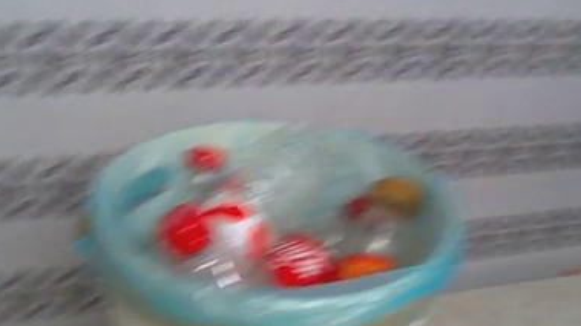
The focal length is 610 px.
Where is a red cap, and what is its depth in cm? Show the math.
Location: (183, 230)
Endpoints: (171, 210), (194, 255)
Size in the image = √((194 - 171)² + (255 - 210)²) = 51 px
True size ≈ 2.9 cm
Distance = focal length · true size / size in the image = 610 · 2.9 / 51 = 34.7 cm
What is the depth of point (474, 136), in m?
0.746
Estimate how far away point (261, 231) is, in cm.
46.0
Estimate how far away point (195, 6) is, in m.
0.573
